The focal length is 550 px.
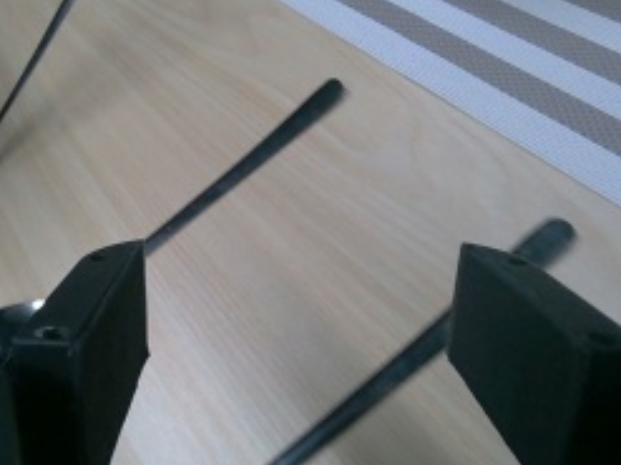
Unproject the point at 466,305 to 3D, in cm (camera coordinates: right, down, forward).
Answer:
(2.7, 1.3, 9.9)

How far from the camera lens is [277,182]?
20.4 centimetres

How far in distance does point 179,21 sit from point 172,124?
0.065 metres

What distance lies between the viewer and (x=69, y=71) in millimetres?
264

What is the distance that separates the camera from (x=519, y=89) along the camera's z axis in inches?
7.86

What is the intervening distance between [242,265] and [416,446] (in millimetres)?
80

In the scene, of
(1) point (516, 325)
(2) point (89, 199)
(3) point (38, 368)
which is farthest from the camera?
(2) point (89, 199)

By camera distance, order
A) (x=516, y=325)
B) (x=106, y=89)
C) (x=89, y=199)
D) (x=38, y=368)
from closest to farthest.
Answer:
1. (x=38, y=368)
2. (x=516, y=325)
3. (x=89, y=199)
4. (x=106, y=89)

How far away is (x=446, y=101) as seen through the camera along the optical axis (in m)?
0.204

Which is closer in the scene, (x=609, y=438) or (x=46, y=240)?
(x=609, y=438)

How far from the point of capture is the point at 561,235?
6.73 inches

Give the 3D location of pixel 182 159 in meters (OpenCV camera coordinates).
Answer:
(-0.053, -0.030, 0.219)

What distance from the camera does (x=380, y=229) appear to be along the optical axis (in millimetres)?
185

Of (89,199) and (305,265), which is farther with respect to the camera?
(89,199)

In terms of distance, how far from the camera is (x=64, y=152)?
0.237 m

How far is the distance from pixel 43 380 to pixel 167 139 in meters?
0.174

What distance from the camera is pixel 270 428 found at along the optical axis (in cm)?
16.1

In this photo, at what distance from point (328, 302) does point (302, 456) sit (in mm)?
47

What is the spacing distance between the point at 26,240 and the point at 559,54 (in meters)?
0.217

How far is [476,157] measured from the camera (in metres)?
0.191

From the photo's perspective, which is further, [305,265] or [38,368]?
[305,265]

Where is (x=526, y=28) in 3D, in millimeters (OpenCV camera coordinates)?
(78, -75, 212)

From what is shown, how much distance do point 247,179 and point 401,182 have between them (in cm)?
5.7
